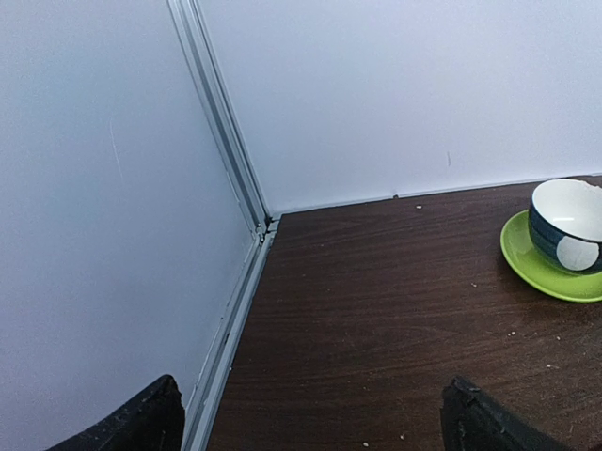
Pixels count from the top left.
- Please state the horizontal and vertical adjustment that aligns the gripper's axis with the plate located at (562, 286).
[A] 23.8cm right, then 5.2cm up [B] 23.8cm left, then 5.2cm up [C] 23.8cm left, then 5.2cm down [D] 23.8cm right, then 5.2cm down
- [D]
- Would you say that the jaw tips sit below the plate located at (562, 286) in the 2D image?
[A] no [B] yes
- [B]
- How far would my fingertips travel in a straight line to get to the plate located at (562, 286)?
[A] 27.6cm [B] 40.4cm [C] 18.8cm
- [A]
